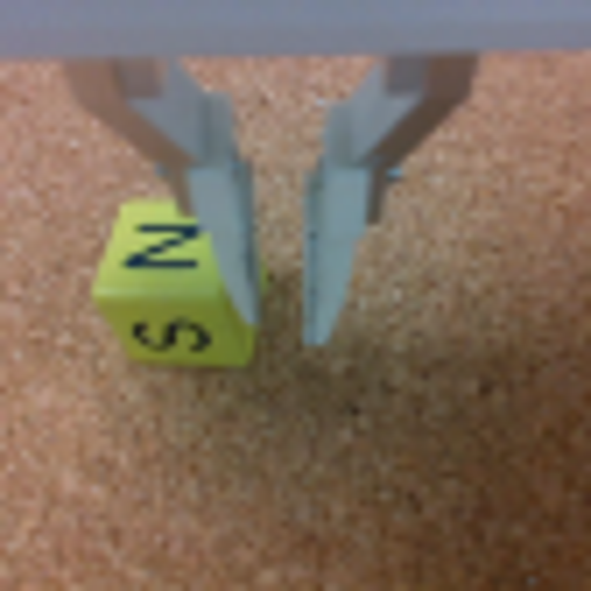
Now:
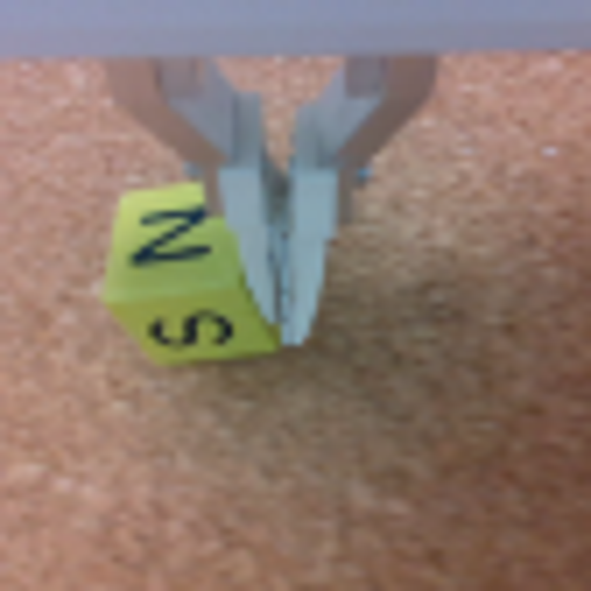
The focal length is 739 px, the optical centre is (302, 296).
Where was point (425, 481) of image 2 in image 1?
[129, 472]
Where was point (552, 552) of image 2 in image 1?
[212, 533]
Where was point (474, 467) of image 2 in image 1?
[171, 462]
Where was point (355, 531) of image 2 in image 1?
[60, 511]
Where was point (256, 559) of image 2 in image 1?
out of view
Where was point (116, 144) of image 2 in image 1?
out of view
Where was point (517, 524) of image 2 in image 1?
[191, 509]
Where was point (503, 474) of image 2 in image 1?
[192, 469]
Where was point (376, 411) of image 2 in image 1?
[105, 411]
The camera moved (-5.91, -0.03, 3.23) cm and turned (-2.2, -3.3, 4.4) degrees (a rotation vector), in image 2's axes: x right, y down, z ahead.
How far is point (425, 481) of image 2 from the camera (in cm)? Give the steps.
Match in image 1: (129, 472)
Lens distortion: small
Without the rotation = (129, 472) rotated by (2.2, 3.3, -4.4) degrees = (187, 451)
Shift in x = 187 - 425 = -238 px
Pixels from centre = 187 - 302 = -115 px
Depth = (focal length × move right - pixels from centre × move ahead) / shift = (739 × (-5.91) - (-115) × 3.23) / (-238) = (-4367.49 - (-371.45)) / (-238) = -3996.04 / (-238) = 16.8 cm
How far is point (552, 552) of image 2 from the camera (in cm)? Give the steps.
Match in image 1: (212, 533)
Lens distortion: small
Without the rotation = (212, 533) rotated by (2.2, 3.3, -4.4) degrees = (273, 506)
Shift in x = 273 - 552 = -279 px
Pixels from centre = 273 - 302 = -29 px
Depth = (focal length × move right - pixels from centre × move ahead) / shift = (739 × (-5.91) - (-29) × 3.23) / (-279) = (-4367.49 - (-93.67)) / (-279) = -4273.82 / (-279) = 15.3 cm
